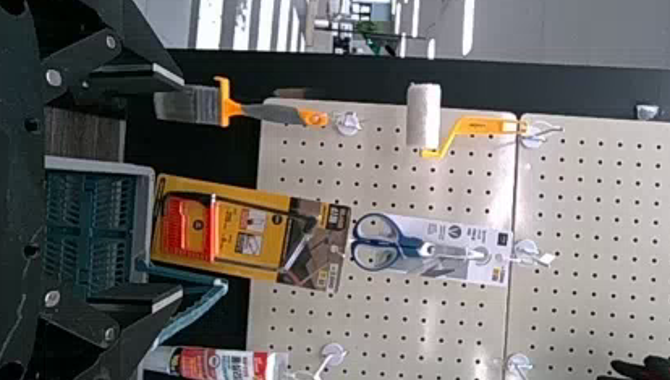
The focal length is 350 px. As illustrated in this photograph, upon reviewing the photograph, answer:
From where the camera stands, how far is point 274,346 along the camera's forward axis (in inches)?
21.37

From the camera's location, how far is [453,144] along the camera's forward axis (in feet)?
1.77

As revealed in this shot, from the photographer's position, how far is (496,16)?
2.42 m

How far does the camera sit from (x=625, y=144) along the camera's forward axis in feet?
1.74

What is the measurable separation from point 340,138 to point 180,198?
24.7 cm

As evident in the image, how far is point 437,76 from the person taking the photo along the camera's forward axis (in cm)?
57.3

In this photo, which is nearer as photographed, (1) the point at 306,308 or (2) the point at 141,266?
(2) the point at 141,266

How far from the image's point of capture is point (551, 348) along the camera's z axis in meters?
0.53

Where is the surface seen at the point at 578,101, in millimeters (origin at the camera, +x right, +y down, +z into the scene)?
(399, -146, 563)

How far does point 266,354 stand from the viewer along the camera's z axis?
1.513ft

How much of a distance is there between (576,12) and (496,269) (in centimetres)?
277.4

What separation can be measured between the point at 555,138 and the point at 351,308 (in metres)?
0.41

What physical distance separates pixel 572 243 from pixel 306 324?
426 mm

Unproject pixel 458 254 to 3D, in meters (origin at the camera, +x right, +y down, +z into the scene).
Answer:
(0.161, 0.084, 0.454)

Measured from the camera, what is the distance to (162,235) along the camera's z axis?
48.1 cm

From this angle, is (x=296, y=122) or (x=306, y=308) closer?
(x=296, y=122)

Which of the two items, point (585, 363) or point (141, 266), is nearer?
point (141, 266)

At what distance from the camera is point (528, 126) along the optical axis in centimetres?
53.4

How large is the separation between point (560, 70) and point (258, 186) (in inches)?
20.82

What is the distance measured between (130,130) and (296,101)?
27.3 cm

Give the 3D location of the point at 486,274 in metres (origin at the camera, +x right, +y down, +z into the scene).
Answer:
(0.195, 0.109, 0.449)
